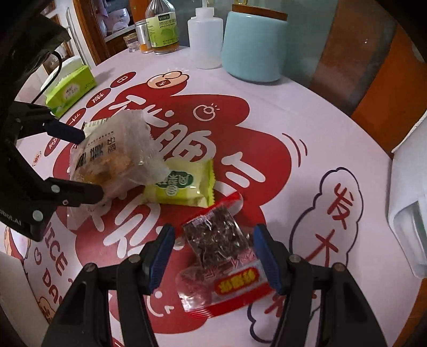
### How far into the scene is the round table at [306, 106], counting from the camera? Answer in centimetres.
21.1

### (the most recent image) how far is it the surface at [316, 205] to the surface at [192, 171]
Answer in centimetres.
13.3

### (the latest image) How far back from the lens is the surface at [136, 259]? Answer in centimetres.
7.4

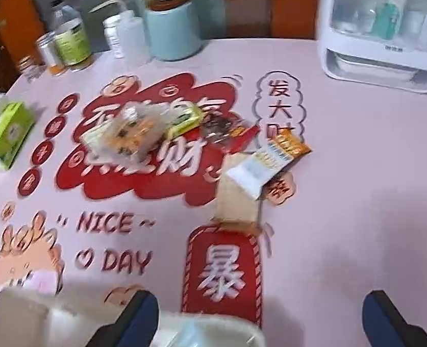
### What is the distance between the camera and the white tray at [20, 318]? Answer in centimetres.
31.2

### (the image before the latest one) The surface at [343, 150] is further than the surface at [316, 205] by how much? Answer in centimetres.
3.0

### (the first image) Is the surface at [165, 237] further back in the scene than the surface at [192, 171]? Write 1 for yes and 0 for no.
0

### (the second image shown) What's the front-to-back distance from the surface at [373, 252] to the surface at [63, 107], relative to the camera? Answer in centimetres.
27.6

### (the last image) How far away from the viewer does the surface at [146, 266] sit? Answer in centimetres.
38.1

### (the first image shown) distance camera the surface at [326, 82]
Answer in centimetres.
23.1

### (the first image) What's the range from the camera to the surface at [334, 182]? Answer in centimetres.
15.7

